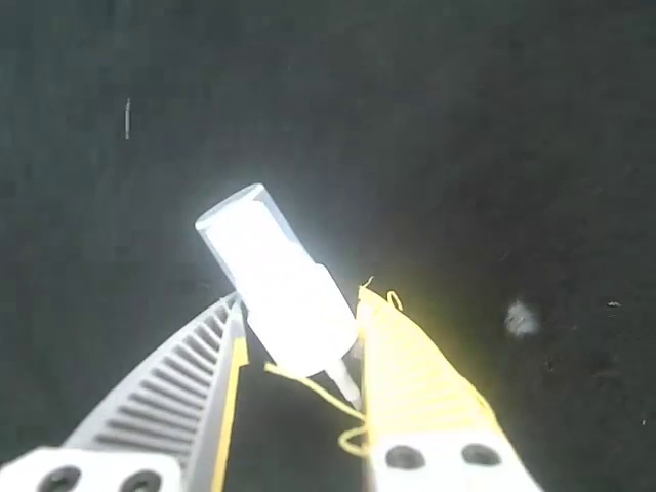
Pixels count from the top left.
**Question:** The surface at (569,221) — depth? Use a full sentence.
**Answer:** From the lens, the surface at (569,221) is about 15.4 cm away.

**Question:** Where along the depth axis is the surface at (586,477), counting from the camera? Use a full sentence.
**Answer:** Looking through the camera, the surface at (586,477) is about 17.4 cm away.

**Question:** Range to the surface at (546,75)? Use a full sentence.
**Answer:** The surface at (546,75) is at a depth of 14.5 cm.

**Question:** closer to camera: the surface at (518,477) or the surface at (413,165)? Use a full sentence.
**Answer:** Between the surface at (518,477) and the surface at (413,165), the one that comes first in depth is the surface at (518,477).

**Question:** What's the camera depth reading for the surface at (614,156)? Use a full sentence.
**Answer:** The distance from the camera to the surface at (614,156) is 15.0 cm.

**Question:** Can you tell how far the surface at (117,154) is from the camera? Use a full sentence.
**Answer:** The camera sees the surface at (117,154) at a depth of 14.8 cm.

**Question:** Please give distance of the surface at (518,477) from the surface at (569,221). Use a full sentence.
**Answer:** The surface at (518,477) and the surface at (569,221) are 10.6 cm apart.

